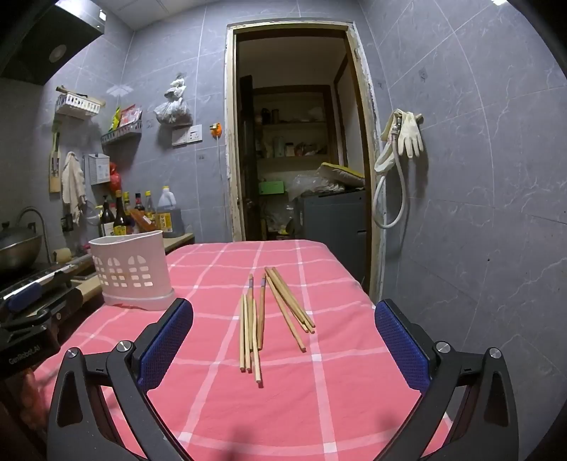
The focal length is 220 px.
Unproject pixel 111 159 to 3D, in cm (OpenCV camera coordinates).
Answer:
(-102.4, -47.1, 95.9)

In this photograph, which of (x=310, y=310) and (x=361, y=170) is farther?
(x=361, y=170)

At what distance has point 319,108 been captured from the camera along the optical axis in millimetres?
2063

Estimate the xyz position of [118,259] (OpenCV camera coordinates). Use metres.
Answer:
(-0.279, 0.038, 0.296)

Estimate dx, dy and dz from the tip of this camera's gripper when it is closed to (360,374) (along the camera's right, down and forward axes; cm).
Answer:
(7.4, 9.5, 4.0)

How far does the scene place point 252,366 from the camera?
19.6cm

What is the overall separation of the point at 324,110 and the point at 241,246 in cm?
207.3

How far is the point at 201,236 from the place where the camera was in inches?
41.69

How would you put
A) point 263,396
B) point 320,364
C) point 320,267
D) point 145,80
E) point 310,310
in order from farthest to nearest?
point 145,80, point 320,267, point 310,310, point 320,364, point 263,396

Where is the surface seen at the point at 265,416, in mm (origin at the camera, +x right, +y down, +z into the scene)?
(-13, 148, 135)

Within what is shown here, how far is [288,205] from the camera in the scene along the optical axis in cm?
221.3

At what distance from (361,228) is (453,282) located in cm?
87.3

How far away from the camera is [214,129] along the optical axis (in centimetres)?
93.1

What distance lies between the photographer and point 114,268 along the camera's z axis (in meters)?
0.300

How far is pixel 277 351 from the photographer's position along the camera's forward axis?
0.218m

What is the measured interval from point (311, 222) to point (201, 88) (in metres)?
1.057

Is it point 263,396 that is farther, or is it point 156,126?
point 156,126

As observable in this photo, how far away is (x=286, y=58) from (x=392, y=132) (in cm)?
160.7

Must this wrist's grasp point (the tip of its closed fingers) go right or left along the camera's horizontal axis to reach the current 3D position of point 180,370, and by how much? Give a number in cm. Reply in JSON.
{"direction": "left", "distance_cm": 11.0}

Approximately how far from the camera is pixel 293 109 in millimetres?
2113

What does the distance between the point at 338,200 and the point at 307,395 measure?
1.343 m

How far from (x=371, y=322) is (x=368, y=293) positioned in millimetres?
1045

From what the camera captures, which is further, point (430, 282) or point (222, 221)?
point (222, 221)

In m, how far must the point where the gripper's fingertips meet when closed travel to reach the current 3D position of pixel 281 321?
0.174

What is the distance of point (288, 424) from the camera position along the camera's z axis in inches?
4.97

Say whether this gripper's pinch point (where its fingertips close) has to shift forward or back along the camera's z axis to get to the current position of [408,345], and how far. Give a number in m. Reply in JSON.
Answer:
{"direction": "back", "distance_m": 0.060}

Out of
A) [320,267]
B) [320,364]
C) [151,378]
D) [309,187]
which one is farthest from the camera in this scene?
[309,187]
